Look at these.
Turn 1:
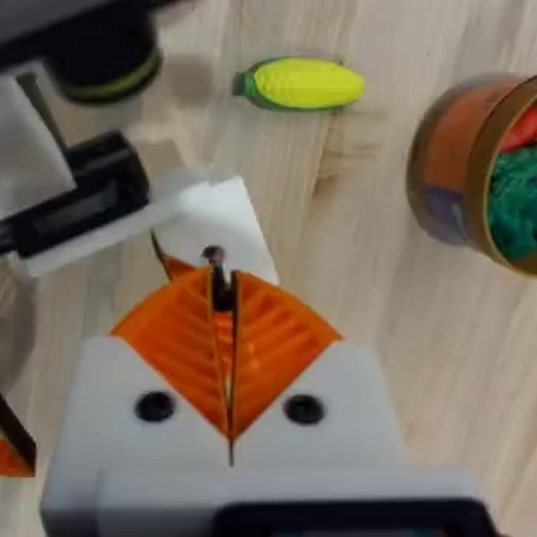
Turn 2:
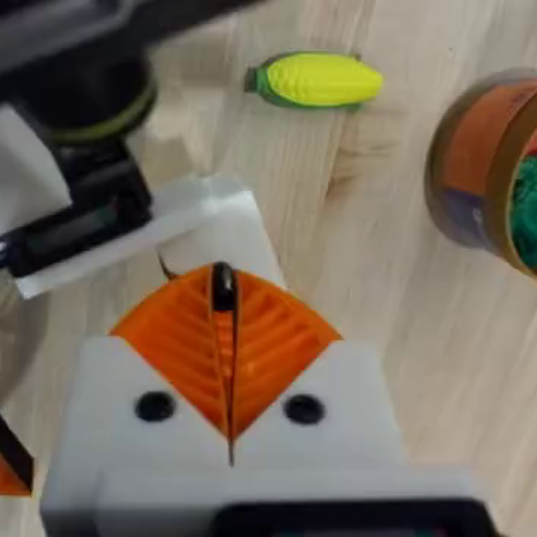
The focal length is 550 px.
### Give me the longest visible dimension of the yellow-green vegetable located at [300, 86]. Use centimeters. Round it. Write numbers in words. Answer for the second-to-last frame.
nine centimetres

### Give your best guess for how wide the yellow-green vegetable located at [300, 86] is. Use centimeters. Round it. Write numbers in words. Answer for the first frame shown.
three centimetres

